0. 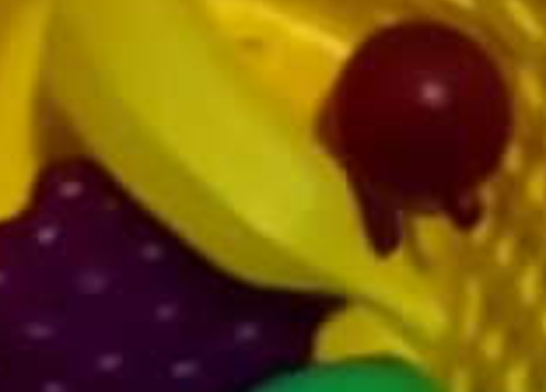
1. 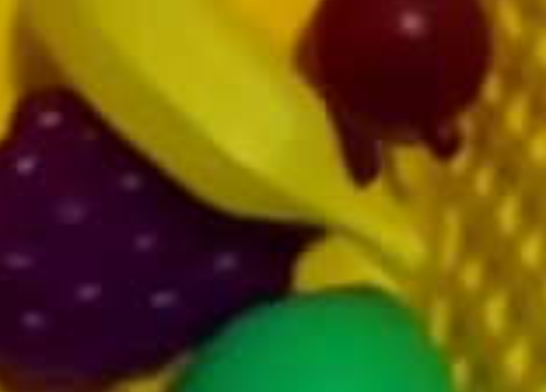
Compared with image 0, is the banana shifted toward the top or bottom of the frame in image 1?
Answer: top
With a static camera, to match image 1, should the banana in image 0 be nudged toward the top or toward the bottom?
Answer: toward the top
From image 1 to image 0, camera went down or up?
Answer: up
